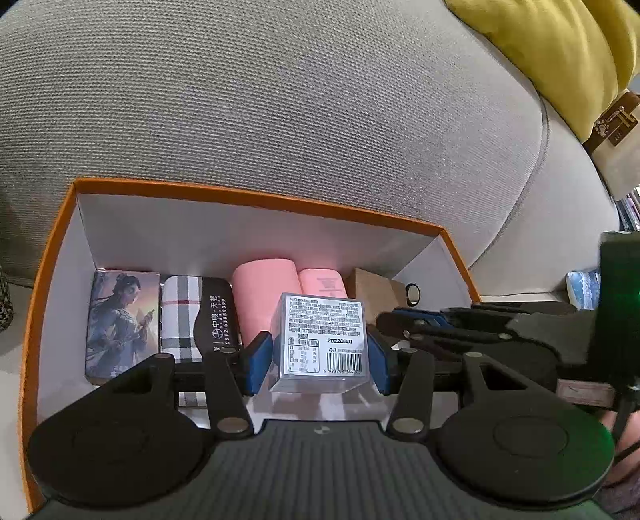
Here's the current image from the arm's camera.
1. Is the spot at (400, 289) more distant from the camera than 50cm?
No
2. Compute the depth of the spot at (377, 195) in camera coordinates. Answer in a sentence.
From where the picture was taken, the spot at (377, 195) is about 23cm away.
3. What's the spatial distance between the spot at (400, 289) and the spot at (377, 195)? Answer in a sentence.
Measured point to point, the spot at (400, 289) and the spot at (377, 195) are 10cm apart.
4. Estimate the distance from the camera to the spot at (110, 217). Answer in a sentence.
The camera sees the spot at (110, 217) at a depth of 14cm.
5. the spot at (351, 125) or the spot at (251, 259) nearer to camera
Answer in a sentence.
Weighing the spot at (351, 125) against the spot at (251, 259) for camera distance, the nearer is the spot at (351, 125).
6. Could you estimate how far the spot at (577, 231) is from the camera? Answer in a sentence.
From where the picture was taken, the spot at (577, 231) is about 39cm away.
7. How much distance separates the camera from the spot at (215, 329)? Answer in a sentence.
The estimated depth of the spot at (215, 329) from the camera is 20cm.
